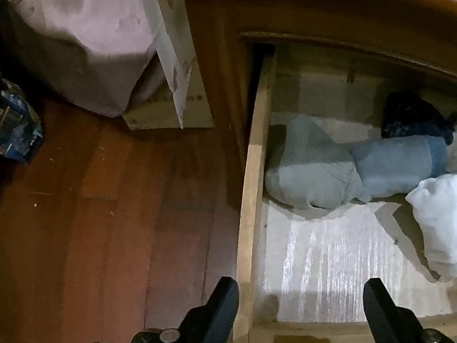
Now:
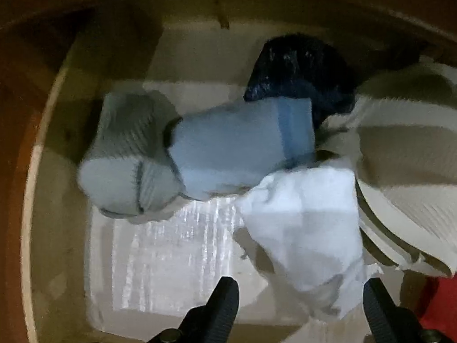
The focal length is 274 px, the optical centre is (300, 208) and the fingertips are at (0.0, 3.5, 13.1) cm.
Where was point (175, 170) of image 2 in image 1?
[361, 177]
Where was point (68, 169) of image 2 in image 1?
[263, 174]
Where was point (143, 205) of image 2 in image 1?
[341, 201]
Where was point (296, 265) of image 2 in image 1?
[448, 237]
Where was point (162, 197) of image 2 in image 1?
[351, 197]
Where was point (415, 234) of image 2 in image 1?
out of view
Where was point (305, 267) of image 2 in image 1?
[453, 238]
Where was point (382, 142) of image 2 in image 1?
out of view
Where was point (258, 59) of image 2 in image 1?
[385, 107]
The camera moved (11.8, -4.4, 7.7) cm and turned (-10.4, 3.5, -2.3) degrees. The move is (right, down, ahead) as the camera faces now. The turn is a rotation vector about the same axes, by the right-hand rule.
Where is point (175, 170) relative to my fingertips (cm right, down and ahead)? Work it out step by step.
Match in image 1: (361, 177)
Lens distortion: large, but it has little effect on this depth
Corrected for the turn = (361, 177) rotated by (10.4, -3.5, 2.3) degrees = (348, 128)
Parallax in x = 348 - 175 = 173 px
Pixels from centre = 348 - 300 = 48 px
Depth = (focal length * move right - pixels from centre * move ahead) / parallax = (274 * 11.8 - 48 * 7.7) / 173 = (3233.2 - 369.6) / 173 = 2863.6 / 173 = 16.6 cm
Right of the camera: about -8.1 cm
Down from the camera: about -2.4 cm
From the fingertips = (right, down, depth) - fingertips = (-8.1, -2.4, 16.6) - (0.0, 3.5, 13.1) = (-8.1, -5.9, 3.5) cm
Between the fingers? no
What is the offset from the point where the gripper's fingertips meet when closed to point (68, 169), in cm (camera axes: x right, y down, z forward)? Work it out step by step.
Match in image 1: (263, 174)
Lens distortion: too large to triangulate
Estimated depth: about 13.7 cm
Right of the camera: about -15.9 cm
Down from the camera: about -2.6 cm
From the fingertips = (right, down, depth) - fingertips = (-15.9, -2.6, 13.7) - (0.0, 3.5, 13.1) = (-15.9, -6.1, 0.6) cm
Between the fingers? no
